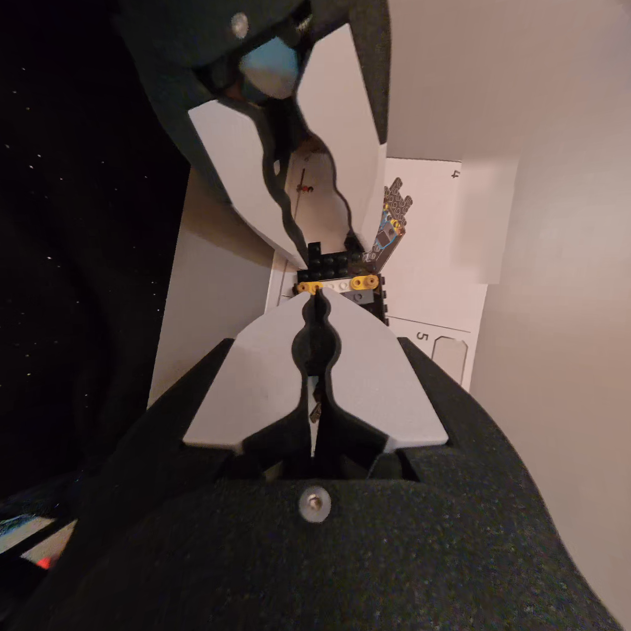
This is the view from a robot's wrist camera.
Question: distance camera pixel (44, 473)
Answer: It's roughly 0.196 m from the lens.

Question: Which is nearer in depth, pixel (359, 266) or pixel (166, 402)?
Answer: Pixel (166, 402), by the look of it.

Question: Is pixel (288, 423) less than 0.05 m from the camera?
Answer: no

